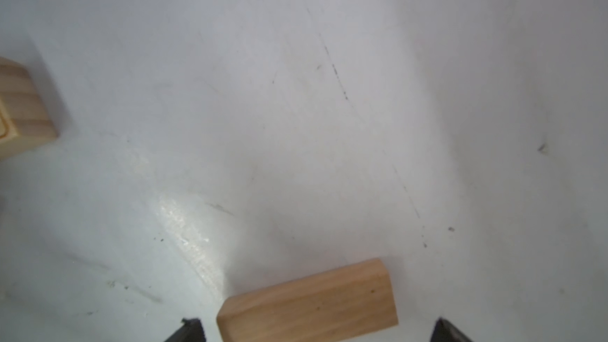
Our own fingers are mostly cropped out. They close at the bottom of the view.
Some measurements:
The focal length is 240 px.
Input: How far should the end effector advance along its axis to be level with the block at <316, 311>?
Output: about 0.3 inches
Input: Based on the wrist camera, what up or down move of the end effector aligns it with the block at <316, 311>?
Output: 0.1 inches up
